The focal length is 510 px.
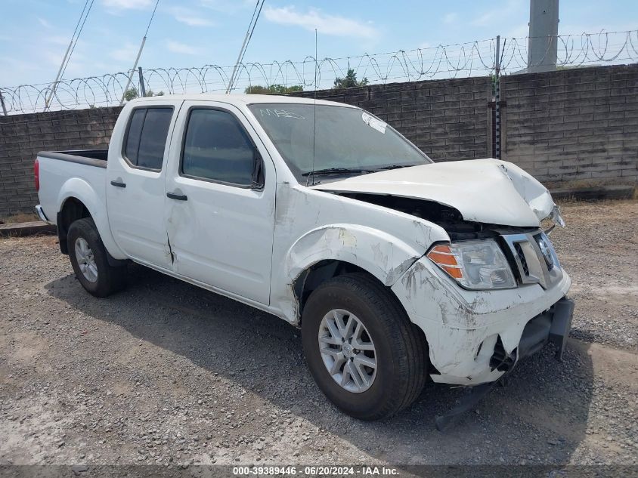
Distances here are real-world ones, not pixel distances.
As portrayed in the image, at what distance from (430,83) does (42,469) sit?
26.9ft

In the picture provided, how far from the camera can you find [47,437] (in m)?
3.07

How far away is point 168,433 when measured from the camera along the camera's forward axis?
3.05 metres

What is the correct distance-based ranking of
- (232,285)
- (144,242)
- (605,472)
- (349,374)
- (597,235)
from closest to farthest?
1. (605,472)
2. (349,374)
3. (232,285)
4. (144,242)
5. (597,235)

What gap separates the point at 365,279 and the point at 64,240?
4.04m

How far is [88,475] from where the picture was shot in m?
2.73

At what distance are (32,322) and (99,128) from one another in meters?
6.38

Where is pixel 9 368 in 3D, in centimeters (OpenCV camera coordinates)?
(-242, 101, 399)

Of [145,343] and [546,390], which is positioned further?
[145,343]

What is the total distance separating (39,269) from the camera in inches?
257

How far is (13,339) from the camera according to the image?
14.8ft

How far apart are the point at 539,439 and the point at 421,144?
7107 millimetres

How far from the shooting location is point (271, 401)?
3322 millimetres

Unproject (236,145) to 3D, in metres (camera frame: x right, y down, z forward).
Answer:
(-0.59, -0.68, 3.70)

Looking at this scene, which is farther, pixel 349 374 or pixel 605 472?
pixel 349 374

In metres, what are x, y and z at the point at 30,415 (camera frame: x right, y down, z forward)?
(-1.88, 1.15, 3.32)

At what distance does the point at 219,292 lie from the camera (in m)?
3.90

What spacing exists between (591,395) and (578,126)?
7.23 m

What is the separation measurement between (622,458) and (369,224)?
5.83 feet

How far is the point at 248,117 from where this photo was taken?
3.62 meters

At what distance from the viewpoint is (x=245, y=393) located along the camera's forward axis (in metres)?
3.43

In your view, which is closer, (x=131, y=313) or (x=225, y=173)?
(x=225, y=173)

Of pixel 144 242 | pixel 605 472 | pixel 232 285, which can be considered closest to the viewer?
pixel 605 472
